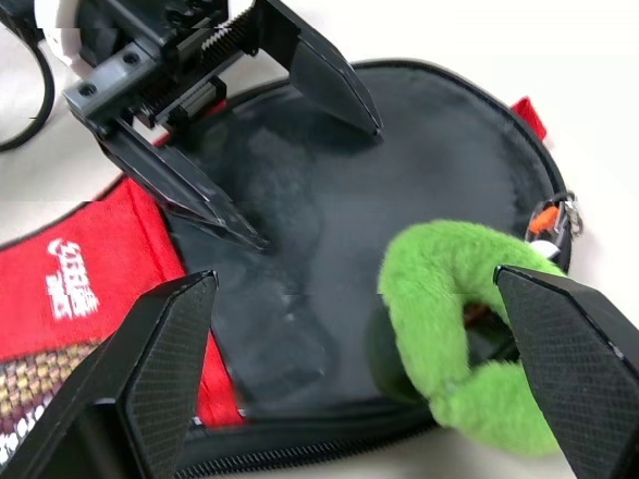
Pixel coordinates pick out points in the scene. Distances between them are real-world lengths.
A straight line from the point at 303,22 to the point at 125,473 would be 17.1 cm long.
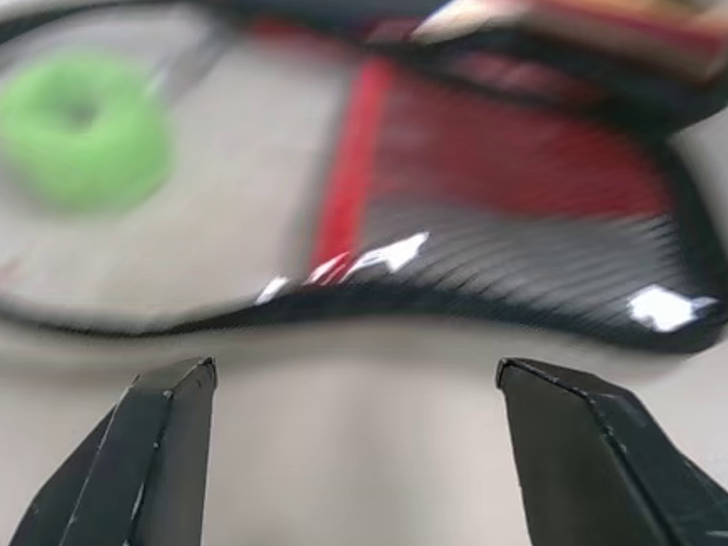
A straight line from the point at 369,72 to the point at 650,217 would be 10.9 cm long.
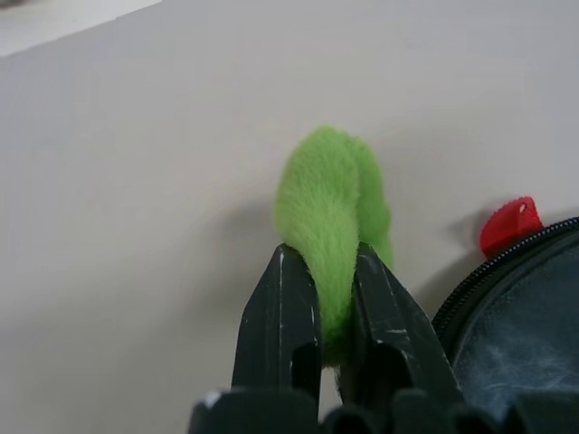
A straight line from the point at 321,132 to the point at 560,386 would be 11.2 cm long.
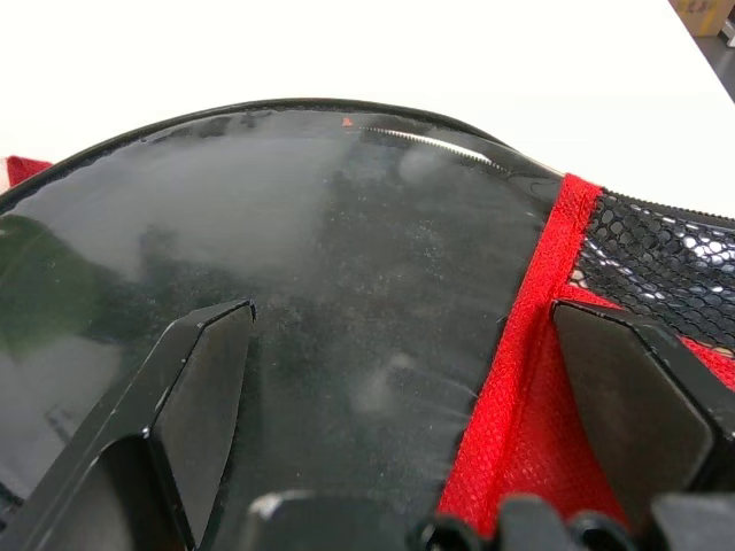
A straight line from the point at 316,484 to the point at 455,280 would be 6.1 cm long.
